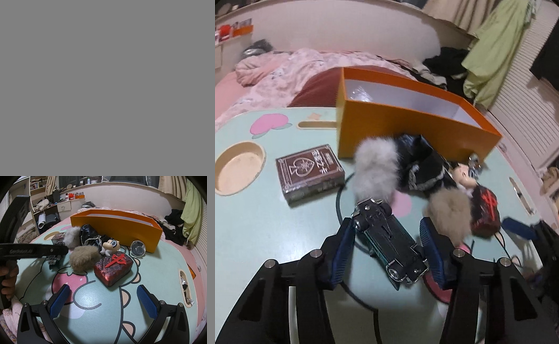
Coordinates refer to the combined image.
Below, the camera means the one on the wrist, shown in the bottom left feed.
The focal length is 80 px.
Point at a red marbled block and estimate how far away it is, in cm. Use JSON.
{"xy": [113, 269], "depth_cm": 10.9}
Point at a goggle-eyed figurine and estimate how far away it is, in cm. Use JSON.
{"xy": [109, 248], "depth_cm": 13.8}
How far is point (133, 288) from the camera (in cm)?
11.6
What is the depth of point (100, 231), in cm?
18.6
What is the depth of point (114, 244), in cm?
14.1
